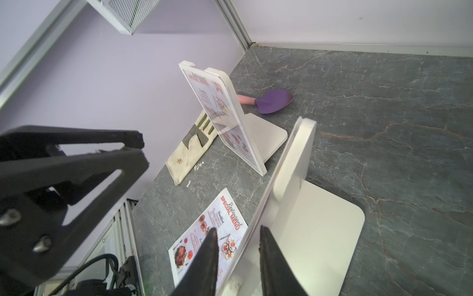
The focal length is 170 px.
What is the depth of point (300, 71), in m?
0.42
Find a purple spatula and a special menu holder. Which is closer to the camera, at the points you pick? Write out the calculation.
Purple spatula: pixel (276, 99), depth ≈ 41.5 cm
Special menu holder: pixel (252, 137), depth ≈ 27.7 cm
Comparison: 27.7 < 41.5
Closer: special menu holder
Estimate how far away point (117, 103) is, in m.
0.48
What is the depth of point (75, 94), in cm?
42.4
